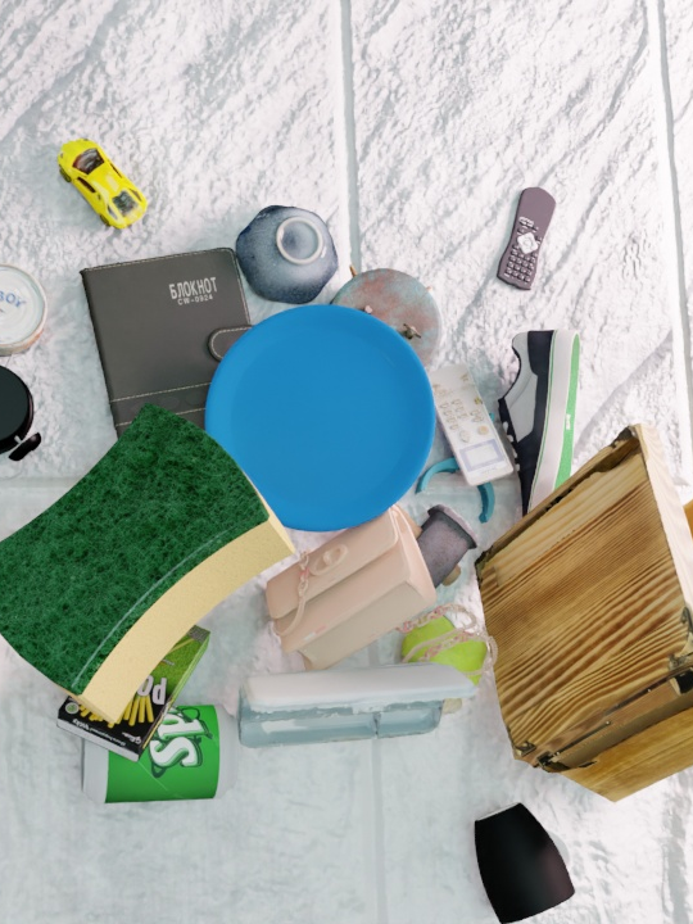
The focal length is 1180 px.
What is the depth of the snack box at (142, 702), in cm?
108.9
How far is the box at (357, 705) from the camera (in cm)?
110.2
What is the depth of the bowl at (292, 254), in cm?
122.8
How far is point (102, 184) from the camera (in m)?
1.180
